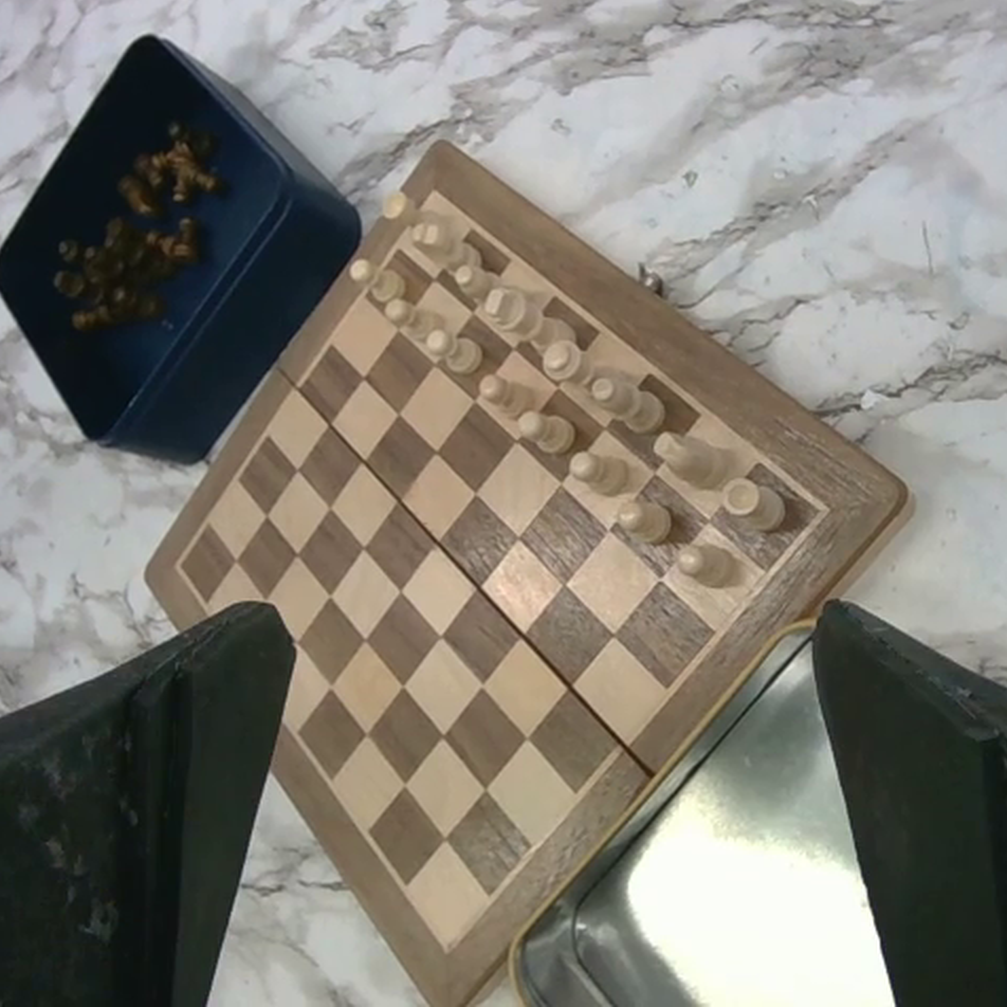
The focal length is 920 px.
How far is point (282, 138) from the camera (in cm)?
52.4
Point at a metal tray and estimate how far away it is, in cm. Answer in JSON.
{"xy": [713, 912], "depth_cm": 35.8}
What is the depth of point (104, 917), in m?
0.093
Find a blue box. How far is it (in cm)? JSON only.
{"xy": [153, 377], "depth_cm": 47.5}
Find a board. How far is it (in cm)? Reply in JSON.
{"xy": [519, 658], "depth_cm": 38.7}
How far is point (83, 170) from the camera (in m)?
0.557
